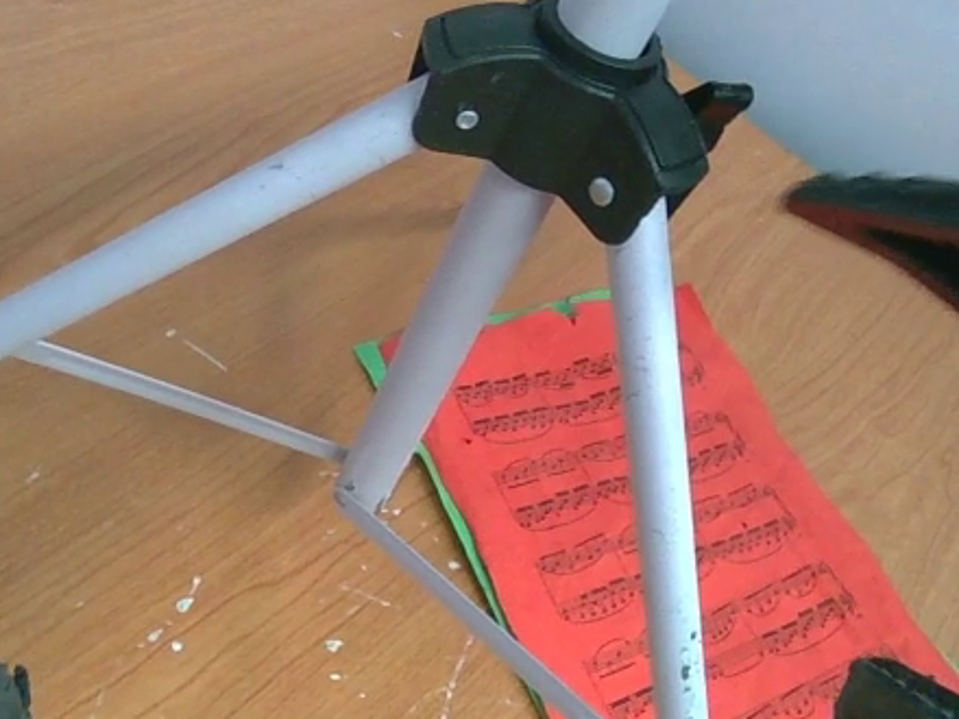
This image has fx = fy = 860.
**Question:** In a depth map from this camera where larger values mean farther, would the red sheet-music page located at column 526, row 443 have a smaller value than the tripod leg located at column 644, row 288?
**Answer:** no

**Question:** If a conveyor moved the tripod leg located at column 644, row 288 sideways until it reached the gripper, would it carry the tripod leg located at column 644, row 288 right or left in the camera image?
**Answer:** left

**Question:** Relative to the red sheet-music page located at column 526, row 443, is a leftward gripper move in the camera view a move away from or toward it?
**Answer:** away from

**Question:** Calling sorted(objects, key=lambda o: o.y) on pixel coordinates with y pointing down, which is first, the red sheet-music page located at column 526, row 443 or the tripod leg located at column 644, row 288?
**Answer:** the tripod leg

**Question:** From the camera's view, which way, right or left, would the gripper need to slide to meet the red sheet-music page located at column 526, row 443?
**Answer:** right

